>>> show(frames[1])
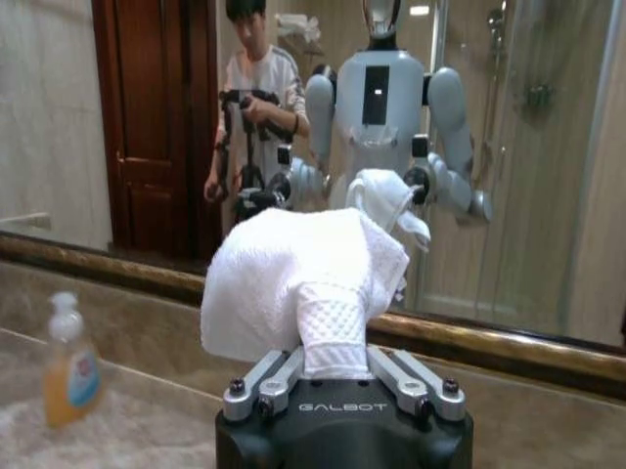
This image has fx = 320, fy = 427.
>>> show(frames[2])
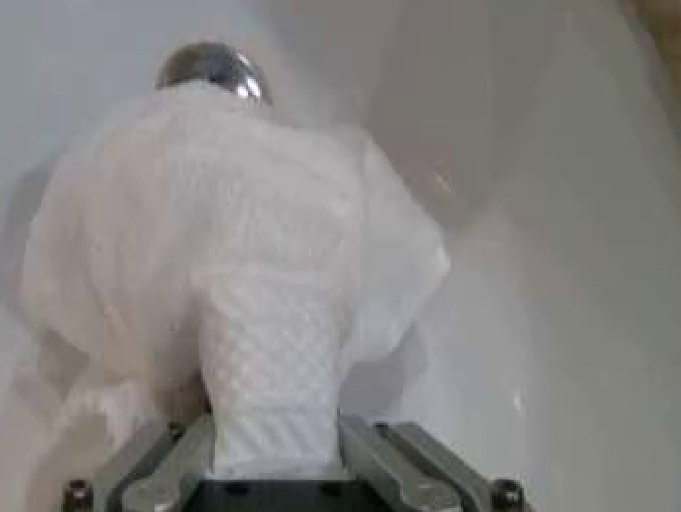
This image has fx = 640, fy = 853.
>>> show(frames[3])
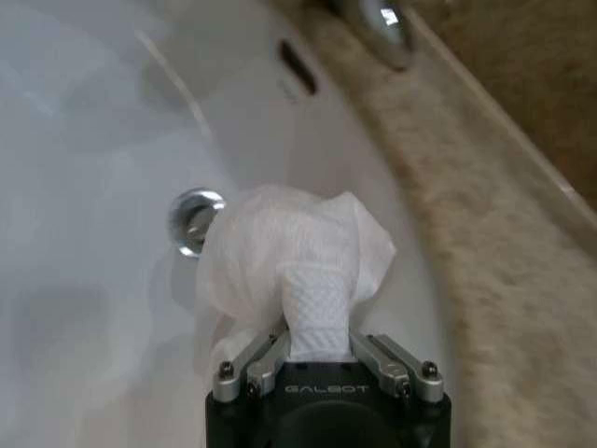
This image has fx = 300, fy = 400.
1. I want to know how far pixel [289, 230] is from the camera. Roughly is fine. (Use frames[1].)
203 mm.
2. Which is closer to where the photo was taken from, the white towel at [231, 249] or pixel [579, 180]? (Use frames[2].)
The white towel at [231, 249].
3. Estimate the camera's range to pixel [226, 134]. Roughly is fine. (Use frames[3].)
311 mm.
